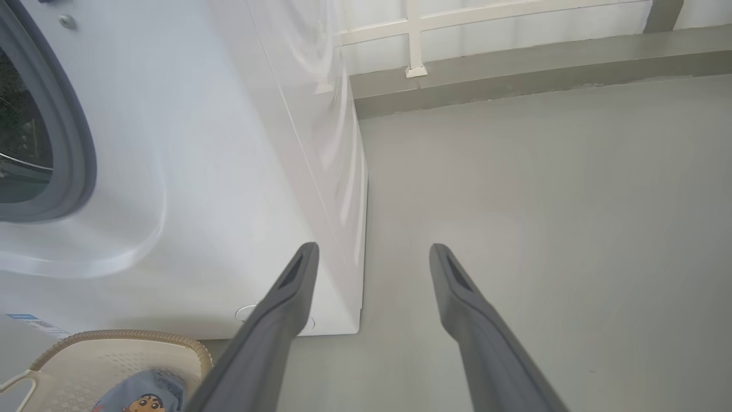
What distance separates the surface at (63,191) from the camera?
[a] 468 millimetres
[b] 260 millimetres
b
From the camera, how far is the surface at (99,225)?
[a] 156 millimetres
[b] 295 millimetres
b
Judging from the image, how far is the surface at (431,373) from the surface at (379,86)?
[a] 563 millimetres
[b] 944 millimetres
b
What depth would a depth sensor at the camera report for the surface at (127,185)?
[a] 1099 millimetres
[b] 254 millimetres
[c] 528 millimetres
[d] 2286 millimetres
b
Find the distance between the surface at (379,86) and the camera.
[a] 503 millimetres
[b] 251 millimetres
[c] 1008 millimetres
[d] 2021 millimetres
c
